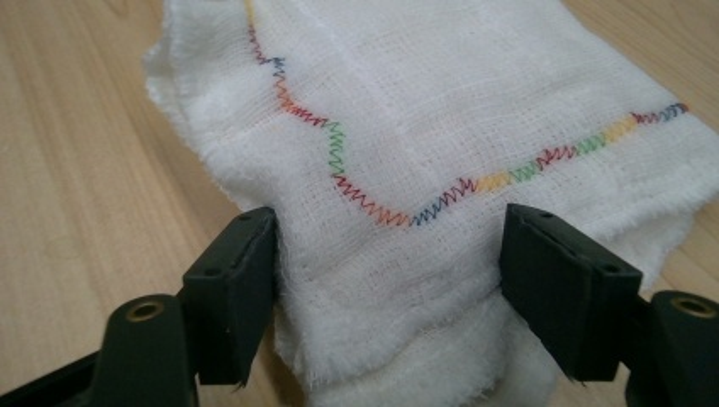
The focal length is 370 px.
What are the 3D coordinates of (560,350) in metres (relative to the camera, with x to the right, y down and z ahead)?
(0.038, 0.028, 0.069)

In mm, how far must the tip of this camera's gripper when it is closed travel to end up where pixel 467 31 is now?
65

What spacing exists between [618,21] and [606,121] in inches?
4.33

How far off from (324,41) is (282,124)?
0.096 feet

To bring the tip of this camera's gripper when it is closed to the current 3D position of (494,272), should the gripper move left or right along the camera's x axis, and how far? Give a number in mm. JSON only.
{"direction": "right", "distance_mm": 24}

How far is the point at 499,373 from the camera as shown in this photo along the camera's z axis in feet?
0.27

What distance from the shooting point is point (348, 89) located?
97 millimetres

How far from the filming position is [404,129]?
0.10m

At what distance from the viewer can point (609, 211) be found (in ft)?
0.31

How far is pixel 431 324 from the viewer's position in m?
0.08

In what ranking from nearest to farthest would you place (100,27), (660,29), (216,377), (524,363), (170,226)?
1. (216,377)
2. (524,363)
3. (170,226)
4. (100,27)
5. (660,29)

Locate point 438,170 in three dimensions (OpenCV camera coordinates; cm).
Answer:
(2.0, -0.8, 9.2)

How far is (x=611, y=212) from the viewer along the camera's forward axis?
0.10 meters

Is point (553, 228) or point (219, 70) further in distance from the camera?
point (219, 70)

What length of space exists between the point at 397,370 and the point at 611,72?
4.29 inches

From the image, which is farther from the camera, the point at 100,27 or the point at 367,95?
the point at 100,27

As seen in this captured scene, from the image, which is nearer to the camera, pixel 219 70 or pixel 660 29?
pixel 219 70

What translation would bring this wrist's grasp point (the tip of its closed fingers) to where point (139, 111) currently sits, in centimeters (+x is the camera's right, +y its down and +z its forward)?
(-8.6, -3.9, 1.7)

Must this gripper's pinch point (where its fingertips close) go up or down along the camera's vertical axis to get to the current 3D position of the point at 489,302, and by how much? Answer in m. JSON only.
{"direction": "down", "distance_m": 0.017}

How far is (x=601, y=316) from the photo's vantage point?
62 millimetres

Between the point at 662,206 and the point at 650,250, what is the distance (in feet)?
0.04

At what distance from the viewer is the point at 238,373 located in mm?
64

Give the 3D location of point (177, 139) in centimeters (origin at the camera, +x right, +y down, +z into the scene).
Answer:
(-6.2, -2.2, 12.5)

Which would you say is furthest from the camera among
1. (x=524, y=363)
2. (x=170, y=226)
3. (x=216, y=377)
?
(x=170, y=226)

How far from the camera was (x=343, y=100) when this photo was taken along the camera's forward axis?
95mm

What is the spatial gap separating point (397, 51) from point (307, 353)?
8.3 centimetres
